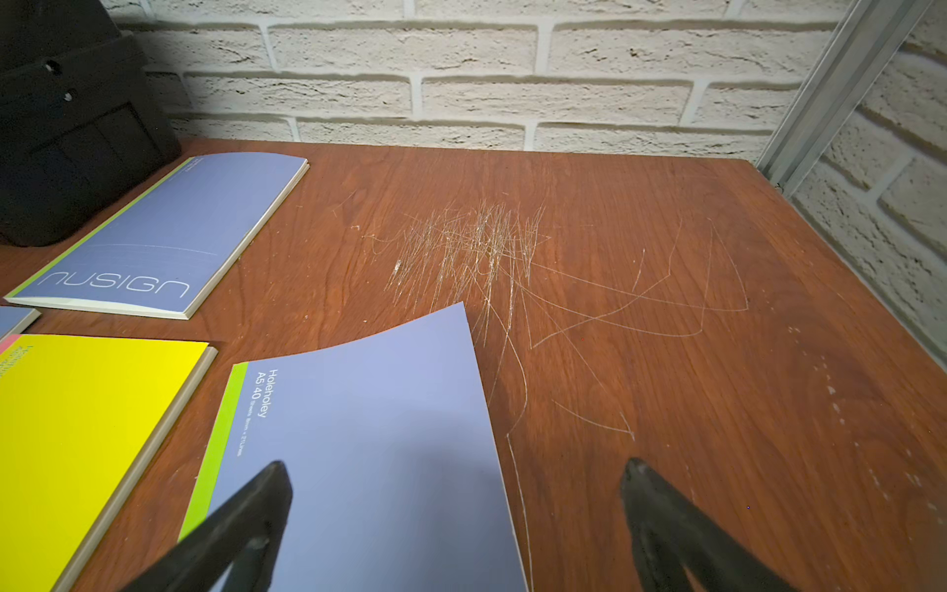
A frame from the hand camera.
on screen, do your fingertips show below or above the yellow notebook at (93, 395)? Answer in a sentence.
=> The fingertips appear below the yellow notebook at (93, 395) in the picture.
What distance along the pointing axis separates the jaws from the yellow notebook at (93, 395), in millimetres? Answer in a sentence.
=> In the gripper's forward direction, the gap from the tips to the yellow notebook at (93, 395) measures 80 mm.
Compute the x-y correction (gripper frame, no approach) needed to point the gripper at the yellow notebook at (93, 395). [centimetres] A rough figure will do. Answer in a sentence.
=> Move the gripper 21 cm to the left and 5 cm down.
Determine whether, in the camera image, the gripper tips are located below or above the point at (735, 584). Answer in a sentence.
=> In the camera image, the gripper tips are above the point at (735, 584).
